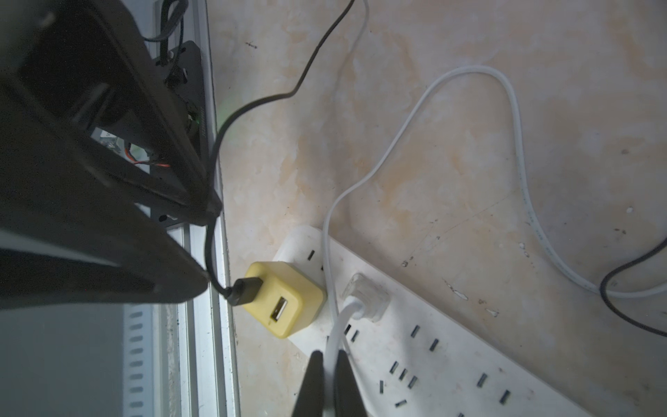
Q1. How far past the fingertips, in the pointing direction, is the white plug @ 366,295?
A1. 5.0 cm.

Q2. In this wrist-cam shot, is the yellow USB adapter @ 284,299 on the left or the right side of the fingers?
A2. Left.

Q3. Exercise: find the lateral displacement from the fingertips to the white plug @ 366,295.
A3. Right by 2.2 cm.

